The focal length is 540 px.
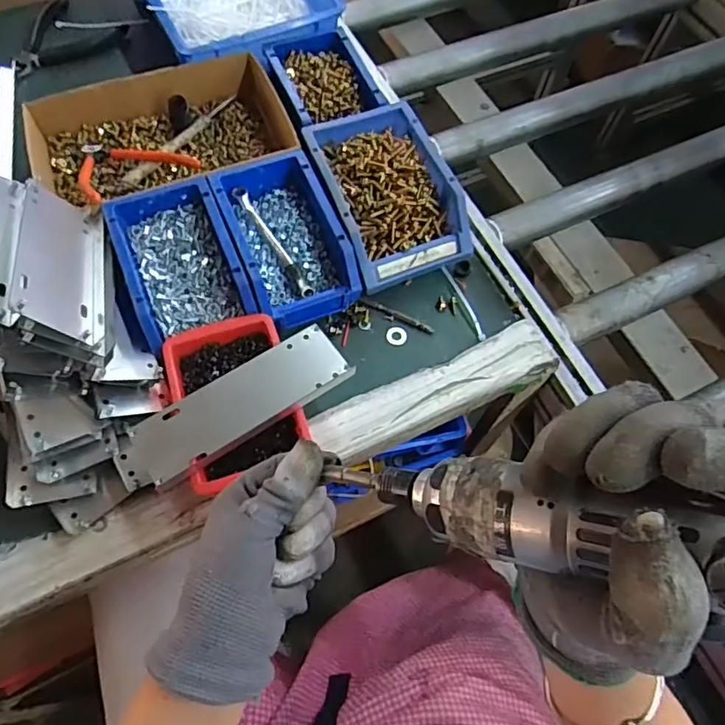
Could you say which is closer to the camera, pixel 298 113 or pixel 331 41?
pixel 298 113

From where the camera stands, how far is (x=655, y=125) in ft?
5.250

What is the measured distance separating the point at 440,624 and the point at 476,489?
0.596m

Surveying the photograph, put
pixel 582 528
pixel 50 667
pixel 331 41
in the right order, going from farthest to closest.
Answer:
pixel 50 667, pixel 331 41, pixel 582 528

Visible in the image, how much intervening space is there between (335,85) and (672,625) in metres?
0.623

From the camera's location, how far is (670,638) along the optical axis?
16.9cm

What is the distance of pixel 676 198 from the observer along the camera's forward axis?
137.6 centimetres

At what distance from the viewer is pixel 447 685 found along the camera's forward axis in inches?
21.72

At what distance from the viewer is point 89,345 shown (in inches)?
16.12

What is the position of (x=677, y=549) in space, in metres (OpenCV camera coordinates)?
(0.098, 0.058, 0.169)

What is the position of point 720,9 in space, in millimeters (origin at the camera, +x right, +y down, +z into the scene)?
(625, -616, 948)

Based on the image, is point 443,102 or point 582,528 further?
point 443,102

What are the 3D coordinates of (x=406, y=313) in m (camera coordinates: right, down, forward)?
(0.045, -0.051, 0.562)

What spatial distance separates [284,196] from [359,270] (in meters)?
0.128

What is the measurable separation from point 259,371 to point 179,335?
0.275 feet

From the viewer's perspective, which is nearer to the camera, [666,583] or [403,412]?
[666,583]

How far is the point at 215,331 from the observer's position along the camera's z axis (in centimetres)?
49.1

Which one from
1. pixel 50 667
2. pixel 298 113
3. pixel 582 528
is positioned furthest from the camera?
pixel 50 667

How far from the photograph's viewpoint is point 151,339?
0.480m

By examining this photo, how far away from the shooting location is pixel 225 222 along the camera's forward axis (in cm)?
51.6

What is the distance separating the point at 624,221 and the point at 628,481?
1.510m

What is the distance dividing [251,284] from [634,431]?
1.229 feet

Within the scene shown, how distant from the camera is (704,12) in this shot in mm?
965
